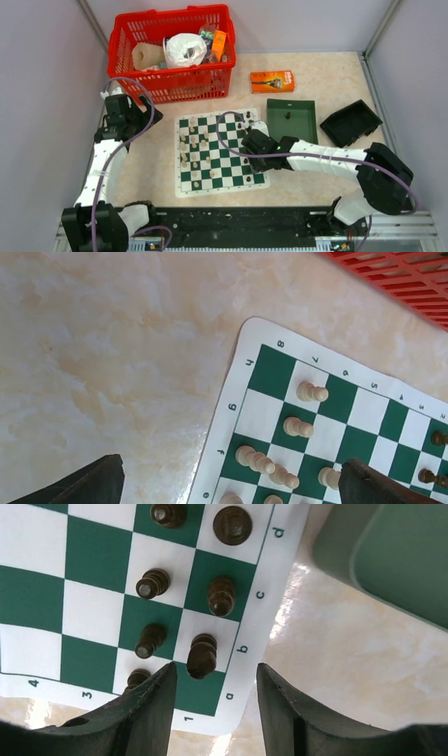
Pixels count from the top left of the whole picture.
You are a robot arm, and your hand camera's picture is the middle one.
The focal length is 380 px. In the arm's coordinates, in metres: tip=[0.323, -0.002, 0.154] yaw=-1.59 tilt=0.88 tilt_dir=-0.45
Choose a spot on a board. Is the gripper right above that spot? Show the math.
Board: pixel (271, 371)
Where the gripper would land: (145, 430)
Error right in the image ~ 0.103 m
Error up in the image ~ 0.043 m
Image right, in the arm's axes = (cos(yaw), sin(yaw)) = (cos(-1.59), sin(-1.59)) = (-0.019, -1.000)
Image up, in the arm's axes = (-sin(yaw), cos(yaw)) = (1.000, -0.019)
Move = error right * image right + error up * image up = 0.103 * (-0.019, -1.000) + 0.043 * (1.000, -0.019) = (0.041, -0.104) m
Target = tip + move = (0.323, -0.002) + (0.041, -0.104) = (0.364, -0.106) m
Length of the move = sqrt(0.041**2 + (-0.104)**2) = 0.112 m
Lined up (within 0.02 m)? 0.112 >= 0.02, so no
